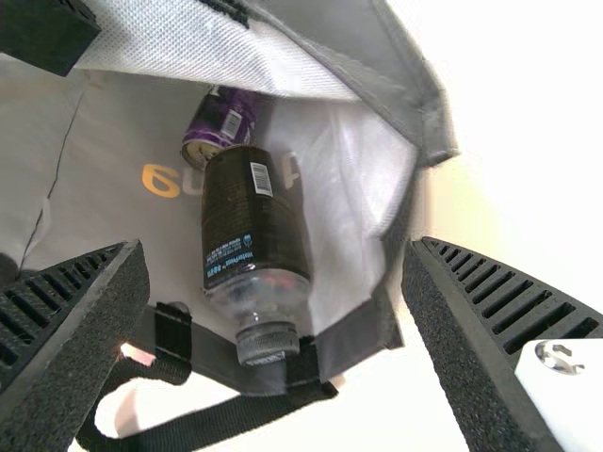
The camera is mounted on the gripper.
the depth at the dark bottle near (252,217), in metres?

0.263 m

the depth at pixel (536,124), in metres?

0.331 m

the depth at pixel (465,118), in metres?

0.388 m

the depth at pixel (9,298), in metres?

0.080 m

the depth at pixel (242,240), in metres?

0.253 m

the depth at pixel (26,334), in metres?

0.071 m

